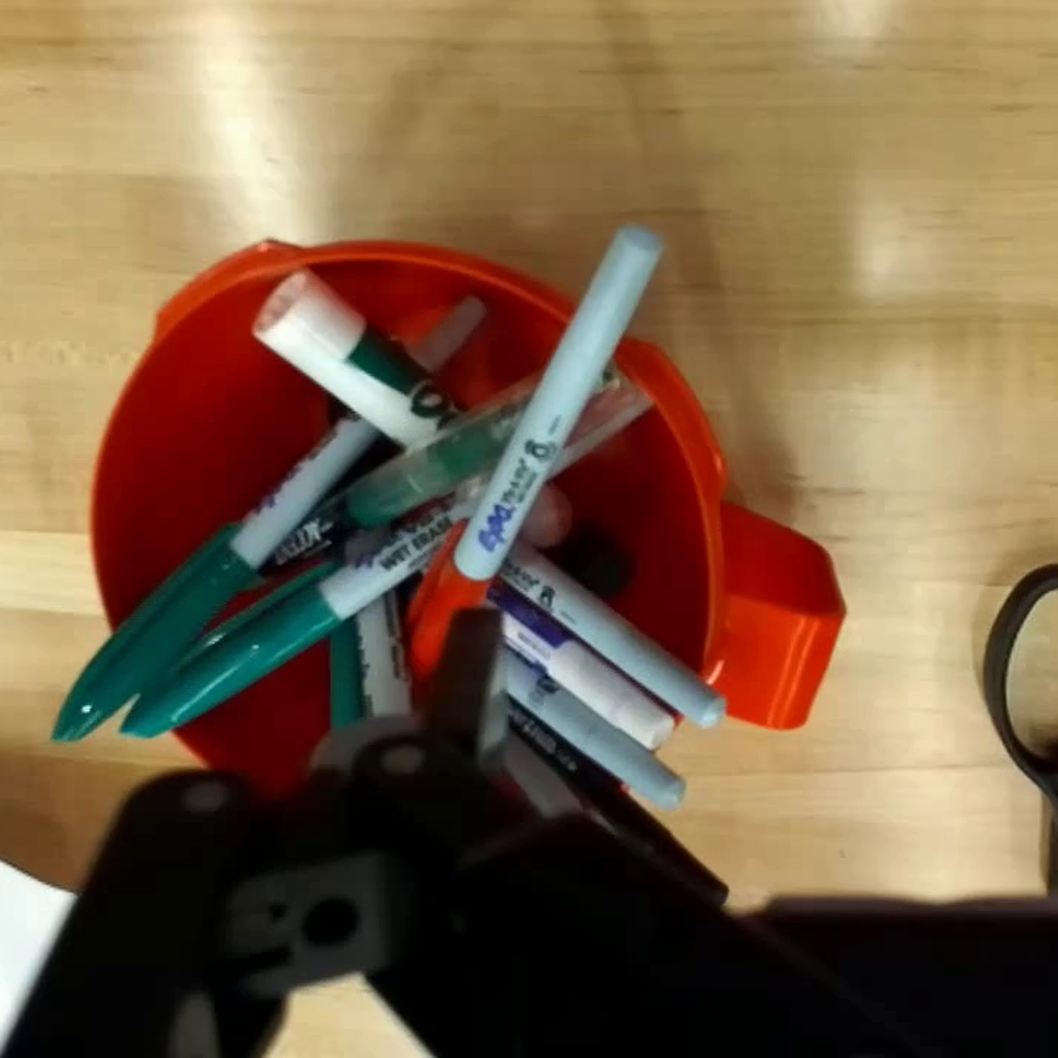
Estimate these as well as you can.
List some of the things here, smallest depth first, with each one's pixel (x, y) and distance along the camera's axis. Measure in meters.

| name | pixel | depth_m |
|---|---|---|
| dry erase marker | [584, 351] | 0.185 |
| dry erase marker | [468, 447] | 0.222 |
| dry erase marker | [303, 321] | 0.230 |
| dry erase marker | [165, 625] | 0.230 |
| dry erase marker | [256, 642] | 0.233 |
| dry erase marker | [547, 587] | 0.239 |
| dry erase marker | [384, 667] | 0.241 |
| dry erase marker | [528, 631] | 0.242 |
| dry erase marker | [595, 738] | 0.247 |
| red plastic container | [209, 419] | 0.266 |

